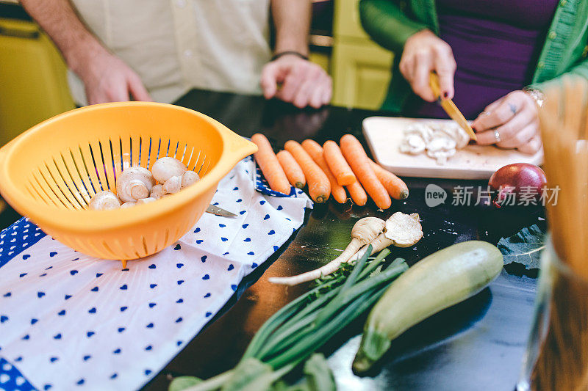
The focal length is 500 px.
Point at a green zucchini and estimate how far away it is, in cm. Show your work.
Location: (426, 293)
Edge pixels: (353, 365), (491, 245)
Size in the image = sqrt((491 - 353)^2 + (365 - 245)^2) = 183 px
Real size: about 19.2 cm
Depth = focal length * real size / size in the image = 500 * 19.2 / 183 = 52.5 cm
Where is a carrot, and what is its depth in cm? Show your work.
Location: (364, 171)
Edge pixels: (343, 136), (386, 208)
Size in the image = sqrt((386 - 343)^2 + (208 - 136)^2) = 84 px
Real size: about 13.0 cm
Depth = focal length * real size / size in the image = 500 * 13.0 / 84 = 77.4 cm
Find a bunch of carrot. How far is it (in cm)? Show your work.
Location: (328, 172)
Edge pixels: (254, 155), (407, 189)
Size in the image = sqrt((407 - 254)^2 + (189 - 155)^2) = 157 px
Real size: about 23.8 cm
Depth = focal length * real size / size in the image = 500 * 23.8 / 157 = 75.8 cm
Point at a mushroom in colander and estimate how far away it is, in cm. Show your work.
Location: (134, 184)
Edge pixels: (118, 194), (151, 173)
Size in the image = sqrt((151 - 118)^2 + (194 - 173)^2) = 39 px
Real size: about 4.8 cm
Depth = focal length * real size / size in the image = 500 * 4.8 / 39 = 61.5 cm
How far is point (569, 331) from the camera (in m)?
0.431
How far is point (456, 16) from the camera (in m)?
1.019
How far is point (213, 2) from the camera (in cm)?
113.0
